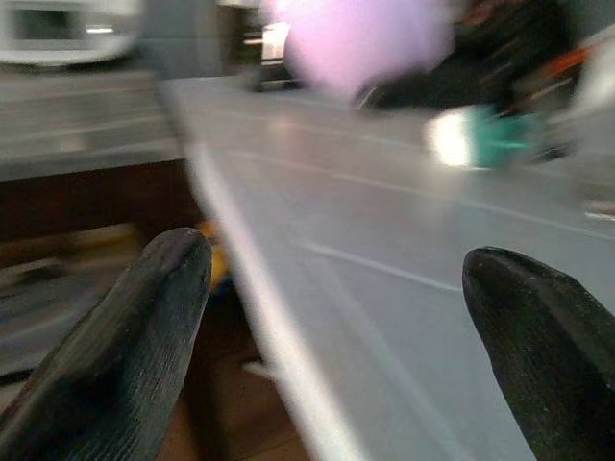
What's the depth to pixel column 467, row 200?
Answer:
Maybe 286 mm.
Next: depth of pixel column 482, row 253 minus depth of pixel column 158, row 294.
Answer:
About 28 mm further away.
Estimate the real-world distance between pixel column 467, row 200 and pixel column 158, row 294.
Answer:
Just about 262 mm.
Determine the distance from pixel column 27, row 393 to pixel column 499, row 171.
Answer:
It's about 350 mm.
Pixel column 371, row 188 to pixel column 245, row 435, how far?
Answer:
About 742 mm.
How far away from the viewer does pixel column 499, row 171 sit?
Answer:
About 332 mm from the camera.
